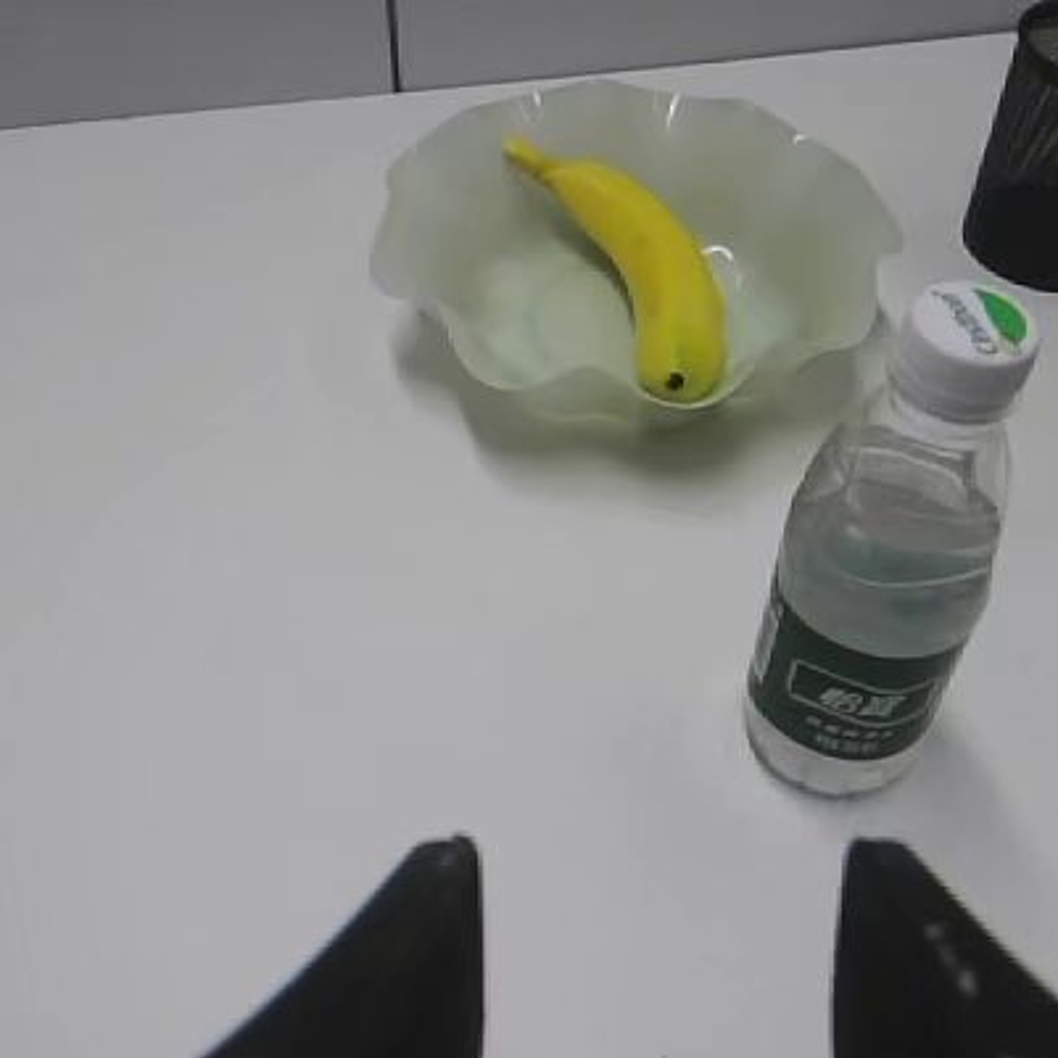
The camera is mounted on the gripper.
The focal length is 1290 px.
In reality, the bottle is 55 mm wide.
From where the picture was taken, the bottle is about 329 mm away.
